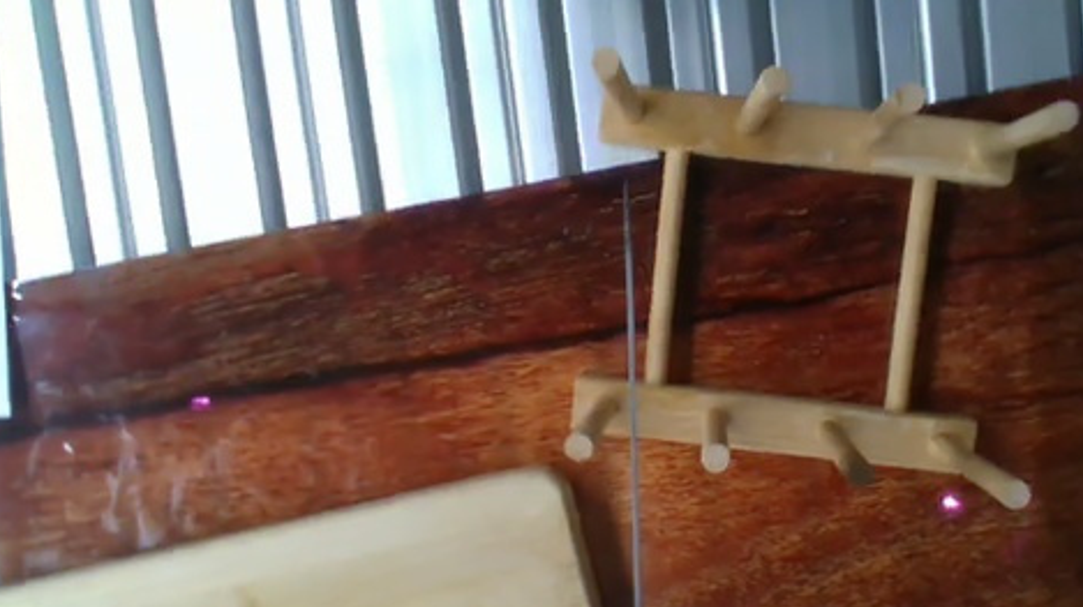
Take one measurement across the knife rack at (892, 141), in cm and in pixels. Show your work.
Actual span ~ 13.2 cm
Edges: (792, 456), (833, 108)
Span in the image = sqrt((833 - 792)**2 + (456 - 108)**2) = 350 px
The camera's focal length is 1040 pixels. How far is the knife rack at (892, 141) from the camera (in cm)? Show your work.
Distance from the camera = focal length * actual span / span in the image = 1040 * 13.2 / 350 = 39.2 cm
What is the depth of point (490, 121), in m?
0.411
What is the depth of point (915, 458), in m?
0.403
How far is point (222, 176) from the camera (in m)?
0.416
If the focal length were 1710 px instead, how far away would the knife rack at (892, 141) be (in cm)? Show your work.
Distance from the camera = focal length * actual span / span in the image = 1710 * 13.2 / 350 = 64.5 cm
